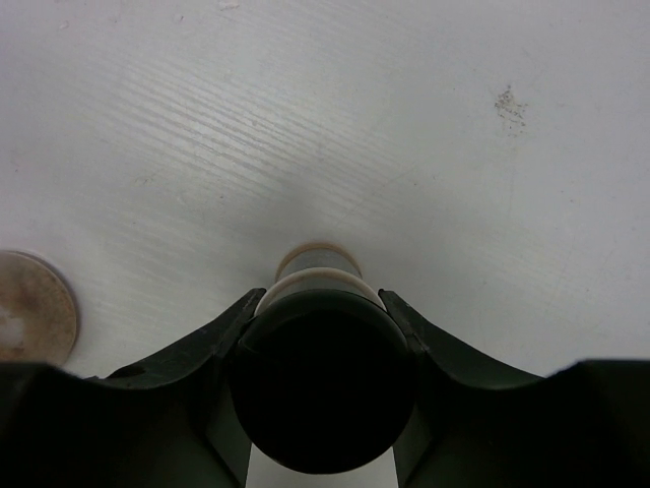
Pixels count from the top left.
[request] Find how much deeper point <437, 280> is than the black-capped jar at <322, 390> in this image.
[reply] approx. 10.8 cm
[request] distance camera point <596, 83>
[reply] approx. 18.6 cm
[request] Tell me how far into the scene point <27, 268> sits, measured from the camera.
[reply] approx. 17.3 cm
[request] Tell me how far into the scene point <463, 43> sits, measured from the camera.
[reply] approx. 17.9 cm
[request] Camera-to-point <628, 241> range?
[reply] approx. 19.8 cm
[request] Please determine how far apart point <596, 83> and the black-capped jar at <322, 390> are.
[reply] approx. 19.6 cm
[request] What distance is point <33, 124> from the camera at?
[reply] approx. 16.9 cm
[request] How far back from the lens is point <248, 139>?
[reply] approx. 17.7 cm
